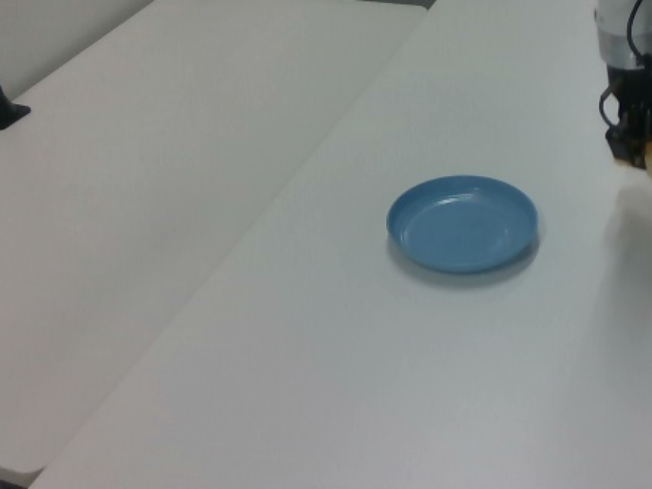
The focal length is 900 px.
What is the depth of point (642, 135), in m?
1.139
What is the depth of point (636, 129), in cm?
114.5
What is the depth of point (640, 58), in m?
1.039
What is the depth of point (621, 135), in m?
1.106
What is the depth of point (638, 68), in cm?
106.8
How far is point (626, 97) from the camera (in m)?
1.095
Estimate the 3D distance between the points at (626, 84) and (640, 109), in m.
0.052
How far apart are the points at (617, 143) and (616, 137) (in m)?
0.017
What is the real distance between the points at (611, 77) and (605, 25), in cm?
8.2
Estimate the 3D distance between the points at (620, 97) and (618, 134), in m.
0.045
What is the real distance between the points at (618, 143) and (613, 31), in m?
0.157
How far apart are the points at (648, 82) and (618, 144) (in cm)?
9.3
